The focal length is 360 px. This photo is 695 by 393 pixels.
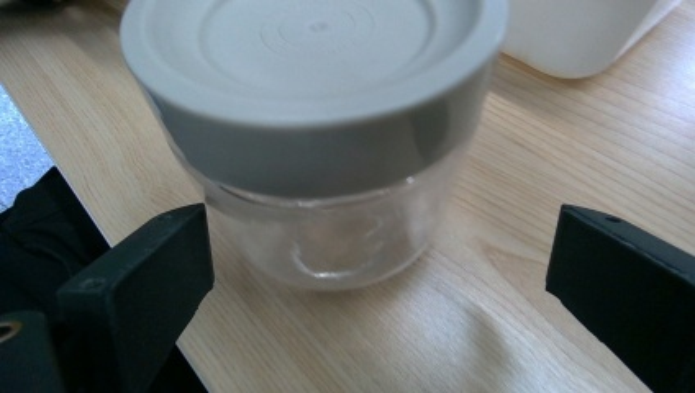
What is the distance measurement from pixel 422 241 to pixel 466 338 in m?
0.038

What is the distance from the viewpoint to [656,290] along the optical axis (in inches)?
2.54

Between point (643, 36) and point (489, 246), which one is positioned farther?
point (643, 36)

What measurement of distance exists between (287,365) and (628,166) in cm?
16.2

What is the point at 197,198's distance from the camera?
15.4 cm

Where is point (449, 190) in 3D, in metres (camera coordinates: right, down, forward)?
(0.044, -0.003, 0.151)

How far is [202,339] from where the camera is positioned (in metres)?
0.122

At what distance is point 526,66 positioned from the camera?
0.192m

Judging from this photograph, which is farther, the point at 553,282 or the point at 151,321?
the point at 553,282

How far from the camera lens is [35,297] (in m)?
0.205

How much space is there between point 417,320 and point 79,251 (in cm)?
21.8

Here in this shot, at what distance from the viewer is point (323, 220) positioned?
0.137 metres

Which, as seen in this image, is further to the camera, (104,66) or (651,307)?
(104,66)

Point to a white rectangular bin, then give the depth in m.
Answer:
(572, 31), 0.155 m

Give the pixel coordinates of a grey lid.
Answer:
[317,140]

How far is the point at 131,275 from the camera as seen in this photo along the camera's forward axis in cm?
6.1

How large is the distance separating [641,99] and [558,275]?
14.5 cm

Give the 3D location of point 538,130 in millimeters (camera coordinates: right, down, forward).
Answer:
(91, -32, 167)

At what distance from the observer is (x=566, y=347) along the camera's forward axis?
11.5 centimetres
